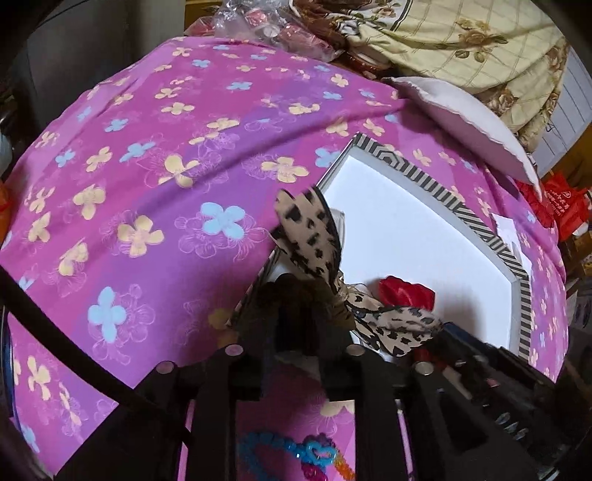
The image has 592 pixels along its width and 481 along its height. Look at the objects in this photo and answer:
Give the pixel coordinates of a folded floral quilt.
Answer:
(463, 41)

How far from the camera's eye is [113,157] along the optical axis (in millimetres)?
182

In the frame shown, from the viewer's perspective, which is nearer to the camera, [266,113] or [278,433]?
[278,433]

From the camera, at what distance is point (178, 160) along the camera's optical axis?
0.178 meters

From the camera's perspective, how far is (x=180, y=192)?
0.569ft

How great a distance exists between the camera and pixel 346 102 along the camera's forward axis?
307mm

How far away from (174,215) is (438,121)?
0.475m

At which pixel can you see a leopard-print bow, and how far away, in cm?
[311, 233], 12.1 cm

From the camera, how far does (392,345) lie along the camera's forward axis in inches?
5.38

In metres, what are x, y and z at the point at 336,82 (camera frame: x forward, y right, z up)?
(0.357, 0.078, 0.327)

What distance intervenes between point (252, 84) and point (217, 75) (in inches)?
2.94

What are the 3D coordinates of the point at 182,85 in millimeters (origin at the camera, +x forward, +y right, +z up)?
(262, -184, 262)

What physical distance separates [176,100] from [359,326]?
358mm

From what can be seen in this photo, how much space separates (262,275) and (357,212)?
0.121m

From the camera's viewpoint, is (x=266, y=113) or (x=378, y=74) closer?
(x=266, y=113)

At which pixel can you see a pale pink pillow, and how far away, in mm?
[466, 122], 262 mm

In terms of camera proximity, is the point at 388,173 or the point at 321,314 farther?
the point at 388,173

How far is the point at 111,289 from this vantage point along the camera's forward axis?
0.131 metres

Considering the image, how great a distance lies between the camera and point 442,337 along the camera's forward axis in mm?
117

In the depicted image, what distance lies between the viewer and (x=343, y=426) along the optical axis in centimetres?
12.7
